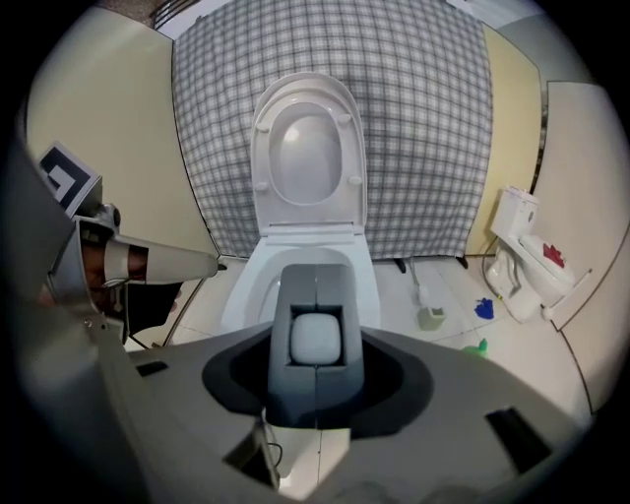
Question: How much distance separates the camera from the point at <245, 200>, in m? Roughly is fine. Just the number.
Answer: 0.79

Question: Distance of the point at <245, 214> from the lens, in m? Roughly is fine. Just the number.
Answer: 0.84

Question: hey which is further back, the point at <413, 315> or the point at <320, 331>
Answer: point at <413, 315>

